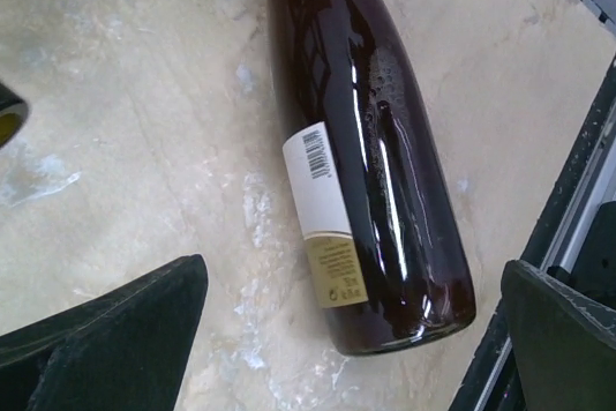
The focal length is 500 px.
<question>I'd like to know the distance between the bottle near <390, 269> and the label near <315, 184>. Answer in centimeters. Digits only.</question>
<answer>5.1</answer>
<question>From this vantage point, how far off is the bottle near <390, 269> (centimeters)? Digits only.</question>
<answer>21.4</answer>
